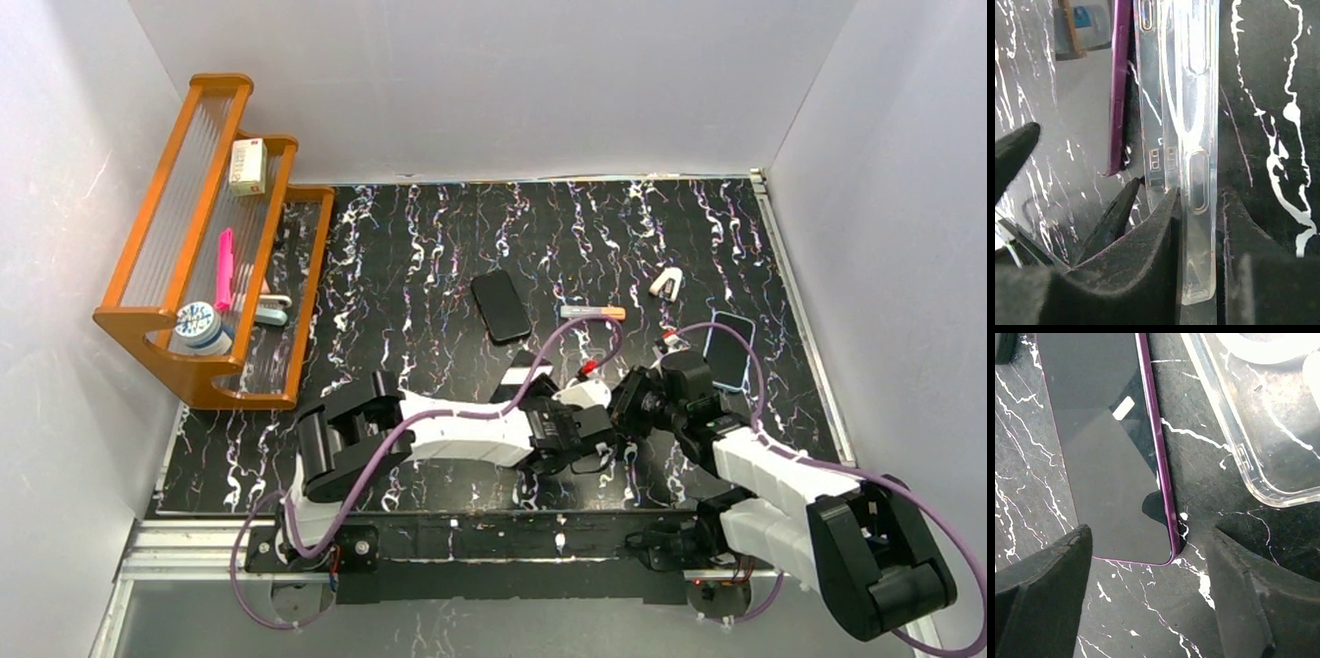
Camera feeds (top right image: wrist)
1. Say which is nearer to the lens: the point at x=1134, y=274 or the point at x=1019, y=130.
The point at x=1134, y=274.
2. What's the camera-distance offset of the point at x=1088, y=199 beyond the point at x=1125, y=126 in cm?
About 8.5 centimeters.
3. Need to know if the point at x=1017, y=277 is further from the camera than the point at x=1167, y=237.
No.
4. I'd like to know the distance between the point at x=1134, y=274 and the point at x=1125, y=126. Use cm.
About 16.5 centimeters.
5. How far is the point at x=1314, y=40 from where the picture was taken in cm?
About 12.0 centimeters.
